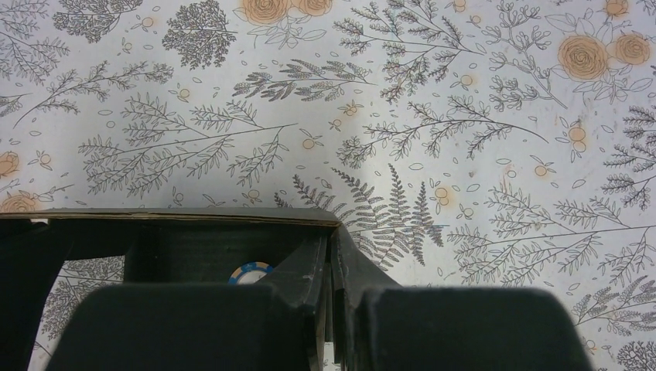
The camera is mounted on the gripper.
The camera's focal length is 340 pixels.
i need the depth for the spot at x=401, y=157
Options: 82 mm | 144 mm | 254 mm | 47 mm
254 mm

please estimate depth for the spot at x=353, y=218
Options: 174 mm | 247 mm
247 mm

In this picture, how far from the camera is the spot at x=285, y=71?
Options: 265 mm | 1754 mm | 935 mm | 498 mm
265 mm

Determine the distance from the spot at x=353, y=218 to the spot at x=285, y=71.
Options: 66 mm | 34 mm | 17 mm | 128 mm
128 mm

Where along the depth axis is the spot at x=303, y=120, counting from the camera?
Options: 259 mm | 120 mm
259 mm

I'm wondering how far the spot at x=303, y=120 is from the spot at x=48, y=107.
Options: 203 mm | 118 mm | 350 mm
203 mm

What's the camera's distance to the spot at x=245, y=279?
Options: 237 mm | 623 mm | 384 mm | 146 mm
237 mm

